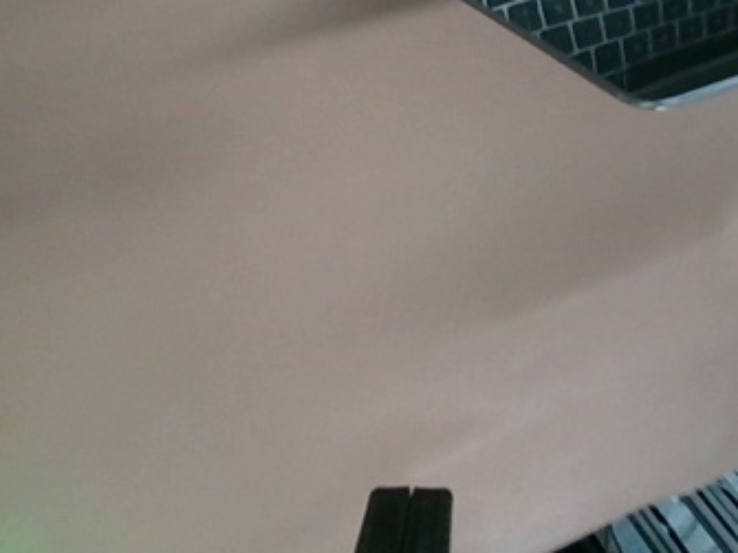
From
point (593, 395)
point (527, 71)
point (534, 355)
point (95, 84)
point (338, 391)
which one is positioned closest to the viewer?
point (95, 84)

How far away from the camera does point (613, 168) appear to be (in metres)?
0.514

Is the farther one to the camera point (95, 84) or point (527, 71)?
point (527, 71)

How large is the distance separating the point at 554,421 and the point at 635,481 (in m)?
0.161

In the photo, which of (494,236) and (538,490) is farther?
(538,490)

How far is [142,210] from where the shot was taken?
1.376 ft

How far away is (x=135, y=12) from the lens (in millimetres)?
361

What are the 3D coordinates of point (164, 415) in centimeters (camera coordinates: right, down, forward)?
(-11.4, 7.8, 50.5)

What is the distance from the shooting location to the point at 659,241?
57.1 cm

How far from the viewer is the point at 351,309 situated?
1.664 feet

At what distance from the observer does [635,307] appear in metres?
0.607

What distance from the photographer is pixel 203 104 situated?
397 mm

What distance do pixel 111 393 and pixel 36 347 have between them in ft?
0.171

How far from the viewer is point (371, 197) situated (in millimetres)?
462

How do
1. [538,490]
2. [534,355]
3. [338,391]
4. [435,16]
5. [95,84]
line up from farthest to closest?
[538,490] → [534,355] → [338,391] → [435,16] → [95,84]

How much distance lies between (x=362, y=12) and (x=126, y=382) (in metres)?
0.235

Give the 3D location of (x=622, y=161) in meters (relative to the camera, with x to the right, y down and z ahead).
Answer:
(0.157, -0.071, 0.513)

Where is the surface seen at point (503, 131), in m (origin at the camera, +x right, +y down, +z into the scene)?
(0.075, -0.081, 0.466)

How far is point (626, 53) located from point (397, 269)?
27.7 centimetres

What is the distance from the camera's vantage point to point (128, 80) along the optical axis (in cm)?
37.8

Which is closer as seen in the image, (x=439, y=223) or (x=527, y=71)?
(x=527, y=71)

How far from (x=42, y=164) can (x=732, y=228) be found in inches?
17.89

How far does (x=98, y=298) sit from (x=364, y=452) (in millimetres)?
227
